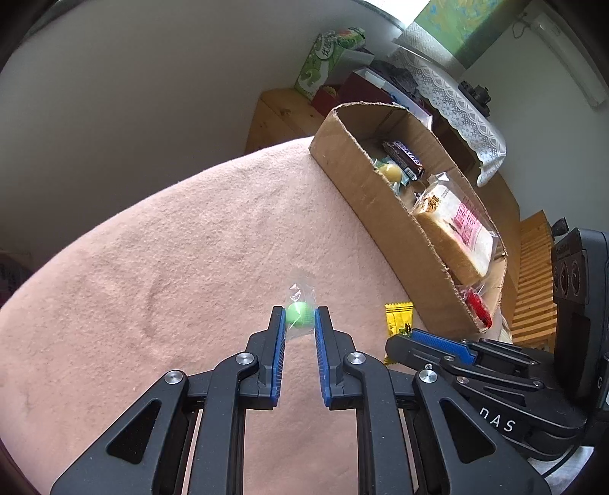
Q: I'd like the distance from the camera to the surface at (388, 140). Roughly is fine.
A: 30 cm.
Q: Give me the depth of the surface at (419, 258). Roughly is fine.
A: 18 cm.
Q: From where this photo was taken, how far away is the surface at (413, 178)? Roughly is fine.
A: 27 cm.
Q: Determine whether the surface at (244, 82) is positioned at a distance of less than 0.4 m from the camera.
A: Nope.
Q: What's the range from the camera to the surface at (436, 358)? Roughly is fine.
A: 11 cm.
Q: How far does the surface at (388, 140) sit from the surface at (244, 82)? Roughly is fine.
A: 52 cm.
